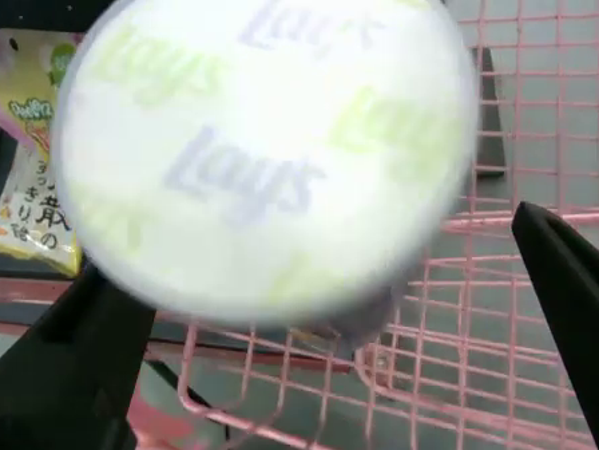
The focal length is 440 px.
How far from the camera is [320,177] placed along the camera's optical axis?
6.2 centimetres

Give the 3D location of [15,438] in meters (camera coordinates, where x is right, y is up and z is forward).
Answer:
(-0.041, -0.031, 0.064)

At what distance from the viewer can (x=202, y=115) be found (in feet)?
0.223

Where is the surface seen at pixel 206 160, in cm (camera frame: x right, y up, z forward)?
(-1.4, 1.0, 6.6)

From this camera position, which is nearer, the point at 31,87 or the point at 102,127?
the point at 102,127

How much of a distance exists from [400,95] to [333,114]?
0.010 m

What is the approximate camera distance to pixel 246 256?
6.1cm

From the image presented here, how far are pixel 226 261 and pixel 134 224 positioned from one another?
1.6cm

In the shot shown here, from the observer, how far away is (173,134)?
0.068m

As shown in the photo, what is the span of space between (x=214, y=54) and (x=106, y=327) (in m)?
0.054

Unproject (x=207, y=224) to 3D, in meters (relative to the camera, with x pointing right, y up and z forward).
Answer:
(-0.013, 0.000, 0.063)

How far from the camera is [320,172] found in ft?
0.203

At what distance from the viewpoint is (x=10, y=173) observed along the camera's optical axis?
500mm

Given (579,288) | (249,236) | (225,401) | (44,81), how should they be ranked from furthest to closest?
(225,401) → (44,81) → (579,288) → (249,236)

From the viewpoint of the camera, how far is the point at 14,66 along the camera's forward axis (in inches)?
11.80

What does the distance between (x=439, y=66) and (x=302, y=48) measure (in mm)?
21

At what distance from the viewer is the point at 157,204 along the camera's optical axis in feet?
0.215

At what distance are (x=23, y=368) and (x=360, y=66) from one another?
0.236 feet

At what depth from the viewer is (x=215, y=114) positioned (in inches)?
2.66

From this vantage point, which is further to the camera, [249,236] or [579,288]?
[579,288]

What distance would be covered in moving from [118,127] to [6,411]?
45mm

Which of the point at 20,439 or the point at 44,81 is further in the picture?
the point at 44,81

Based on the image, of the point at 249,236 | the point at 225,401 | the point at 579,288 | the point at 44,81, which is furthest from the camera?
the point at 225,401
